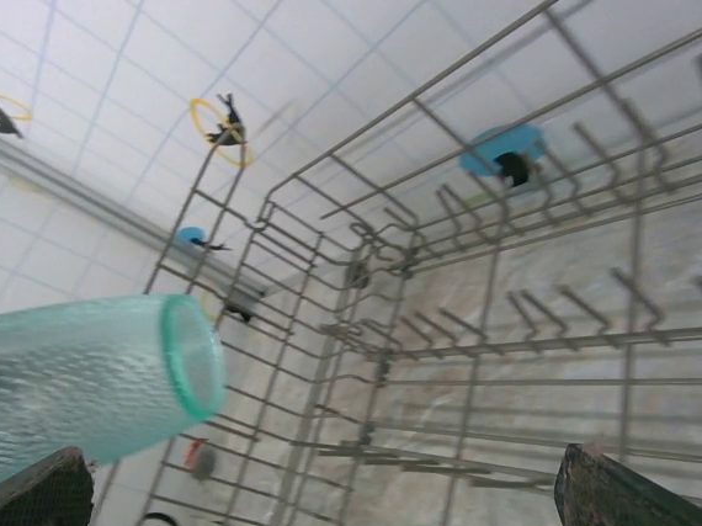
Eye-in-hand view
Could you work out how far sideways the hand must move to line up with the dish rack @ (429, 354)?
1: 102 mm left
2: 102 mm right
2
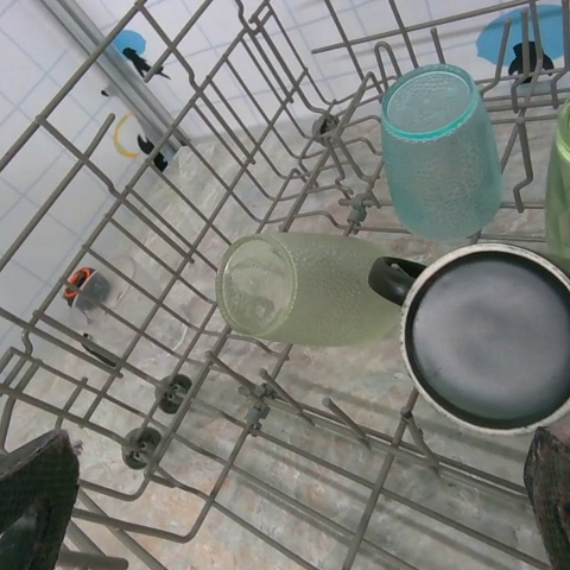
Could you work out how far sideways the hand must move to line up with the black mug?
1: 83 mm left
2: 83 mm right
2
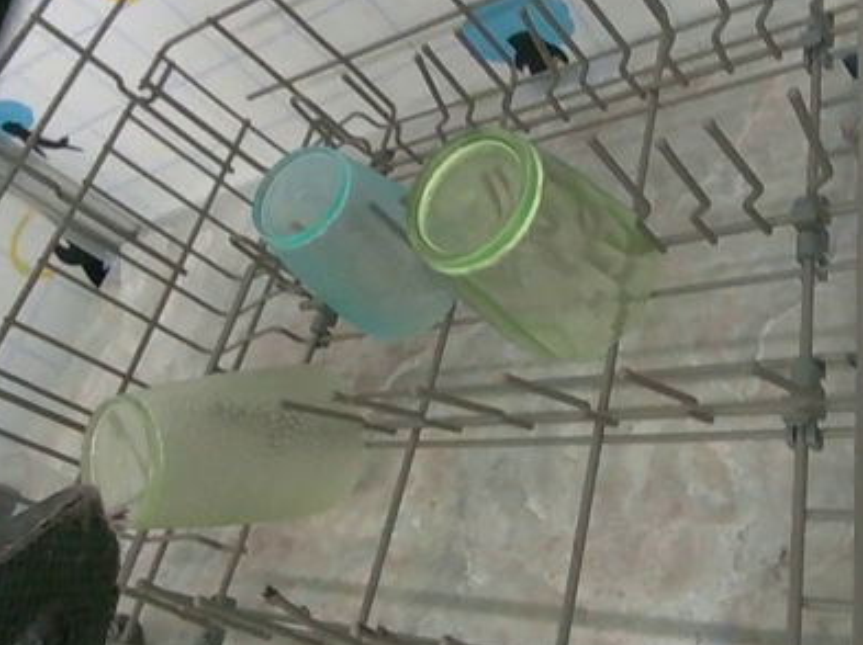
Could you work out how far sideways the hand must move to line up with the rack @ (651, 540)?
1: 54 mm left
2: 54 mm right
2
